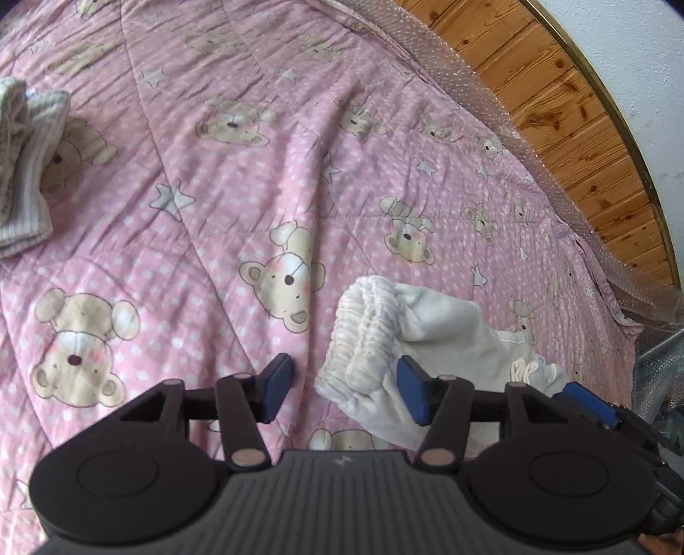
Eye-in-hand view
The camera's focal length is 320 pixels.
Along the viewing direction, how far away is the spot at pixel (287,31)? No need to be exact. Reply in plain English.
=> From the lens, the spot at pixel (287,31) is about 27cm away.
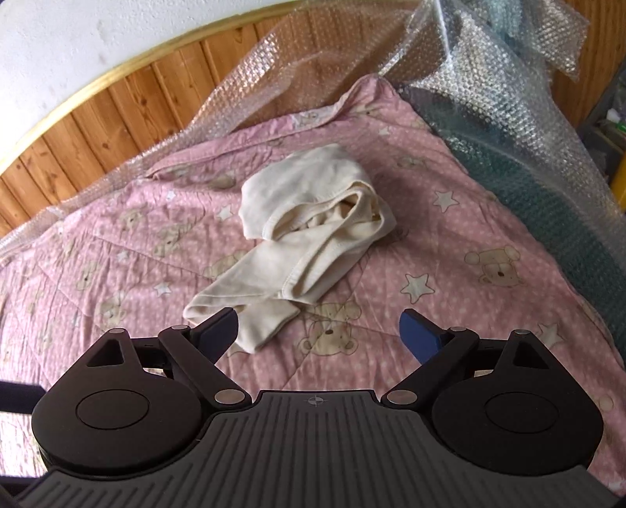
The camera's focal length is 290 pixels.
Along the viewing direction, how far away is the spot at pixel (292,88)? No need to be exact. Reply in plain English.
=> From the lens, the spot at pixel (292,88) is about 43cm away.
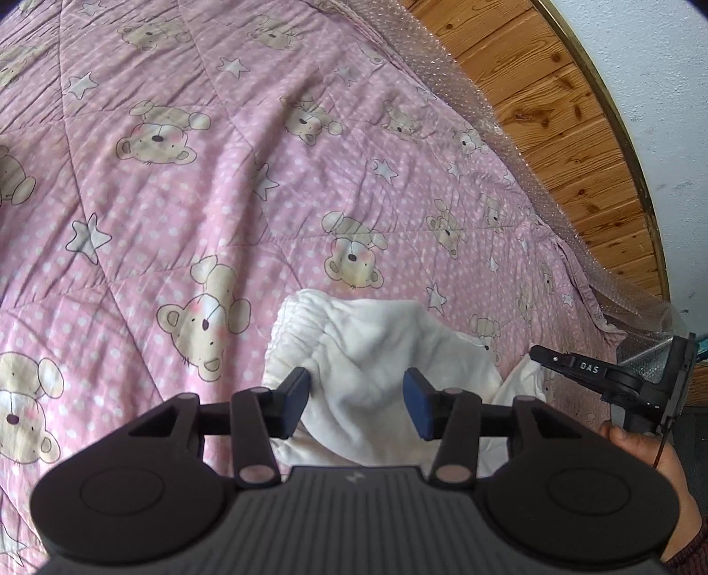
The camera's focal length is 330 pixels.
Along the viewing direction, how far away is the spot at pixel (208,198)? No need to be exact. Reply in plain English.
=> From the lens, the spot at pixel (208,198) is about 18cm away.
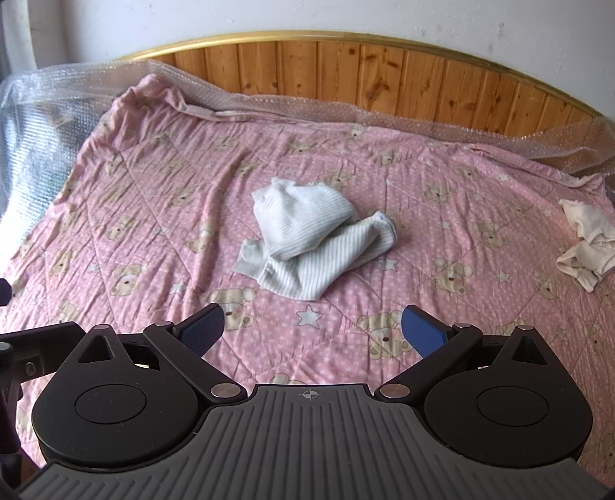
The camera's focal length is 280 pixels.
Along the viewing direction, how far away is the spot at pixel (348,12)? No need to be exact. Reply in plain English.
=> From the lens, the spot at pixel (348,12) is about 44cm away.
